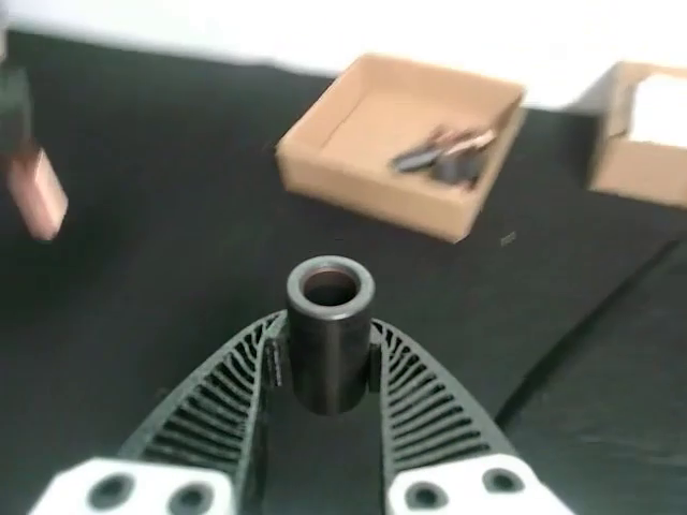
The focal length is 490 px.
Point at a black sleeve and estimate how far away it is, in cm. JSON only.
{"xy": [330, 323], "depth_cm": 10.3}
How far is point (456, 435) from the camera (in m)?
0.09
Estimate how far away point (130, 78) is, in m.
0.56
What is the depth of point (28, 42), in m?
0.63
